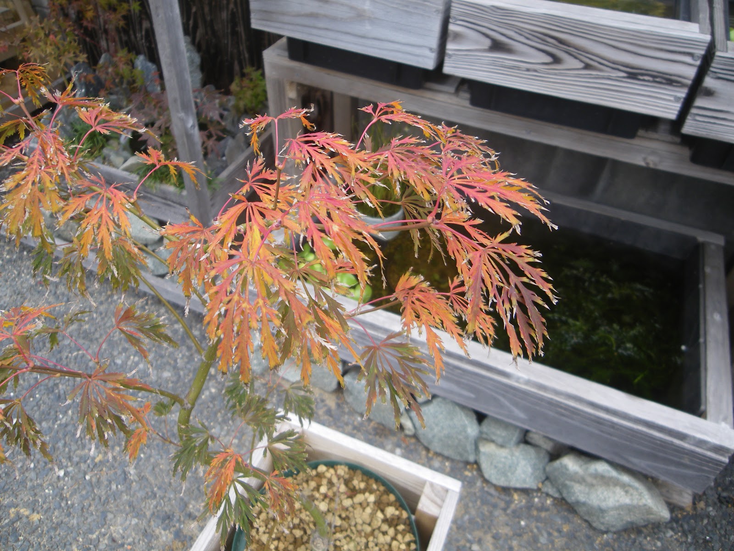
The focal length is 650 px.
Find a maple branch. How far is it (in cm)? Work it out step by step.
Location: (196, 388)
Edge pixels: (178, 436), (215, 341)
Apparent span = √((215 - 178)² + (436 - 341)²) = 102 px
True span ≈ 8.9 cm
Depth = focal length × true span / apparent span = 650 × 8.9 / 102 = 56.7 cm
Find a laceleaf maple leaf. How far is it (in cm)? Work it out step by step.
Location: (427, 314)
Edge pixels: (403, 274), (442, 369)
Apparent span = √((442 - 403)² + (369 - 274)²) = 103 px
True span ≈ 8.0 cm
Depth = focal length × true span / apparent span = 650 × 8.0 / 103 = 50.5 cm
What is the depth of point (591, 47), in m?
0.648
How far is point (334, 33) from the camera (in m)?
0.733
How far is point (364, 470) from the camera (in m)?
0.691
